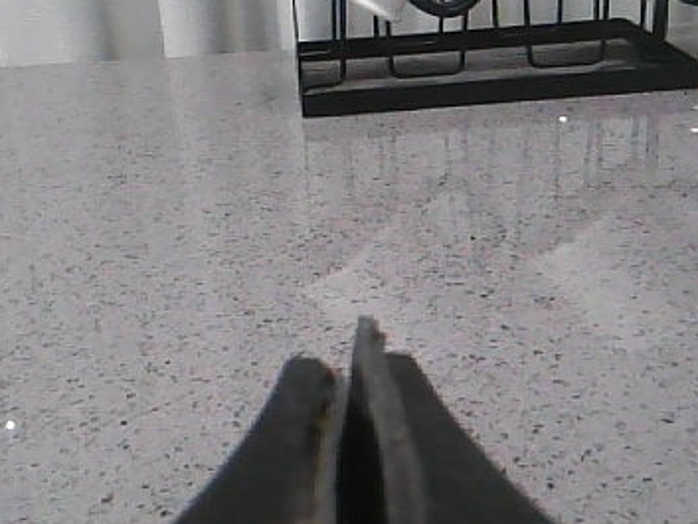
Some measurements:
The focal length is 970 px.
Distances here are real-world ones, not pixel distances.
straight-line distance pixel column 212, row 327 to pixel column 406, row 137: 8.1 inches
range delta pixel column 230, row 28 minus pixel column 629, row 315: 15.2 inches
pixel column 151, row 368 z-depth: 12.3 inches
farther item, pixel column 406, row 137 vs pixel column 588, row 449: pixel column 406, row 137
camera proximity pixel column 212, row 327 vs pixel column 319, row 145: pixel column 212, row 327
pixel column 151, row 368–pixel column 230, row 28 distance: 17.8 inches
